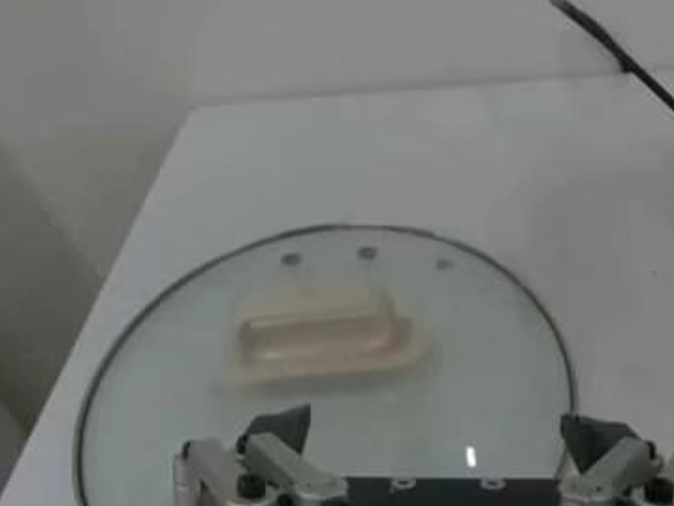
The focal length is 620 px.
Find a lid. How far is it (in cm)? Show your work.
Pixel: (366, 322)
Edges: (75, 489), (539, 305)
Span in the image = √((539 − 75)² + (489 − 305)²) = 499 px
Physical span ≈ 28.6 cm
Distance = focal length × physical span / span in the image = 620 × 28.6 / 499 = 35.5 cm
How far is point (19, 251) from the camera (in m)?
0.74
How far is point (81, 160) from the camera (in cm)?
66.9
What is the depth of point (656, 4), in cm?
60.2
